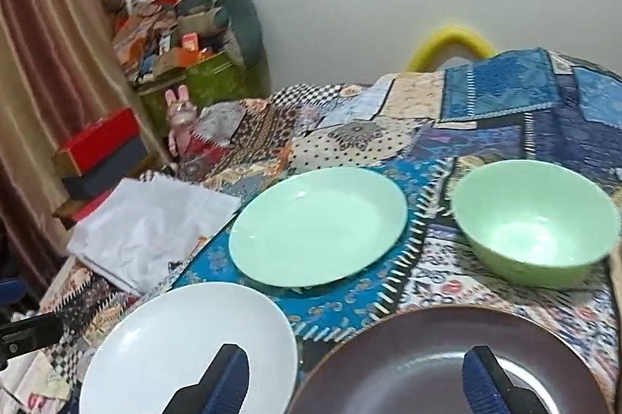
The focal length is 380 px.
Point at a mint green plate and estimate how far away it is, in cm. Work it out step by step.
Location: (317, 224)
Endpoints: (228, 252), (407, 202)
Size in the image = sqrt((407 - 228)^2 + (252 - 202)^2) = 186 px
Physical size: about 18.5 cm
Depth = focal length * physical size / size in the image = 380 * 18.5 / 186 = 37.8 cm
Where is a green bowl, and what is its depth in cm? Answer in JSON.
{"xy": [535, 230], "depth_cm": 32.3}
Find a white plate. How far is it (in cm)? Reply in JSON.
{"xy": [186, 354], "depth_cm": 28.5}
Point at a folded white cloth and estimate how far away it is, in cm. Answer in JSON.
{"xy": [149, 227], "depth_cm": 73.6}
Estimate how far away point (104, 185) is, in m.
0.927
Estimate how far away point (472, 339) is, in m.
0.234
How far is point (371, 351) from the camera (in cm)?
24.0
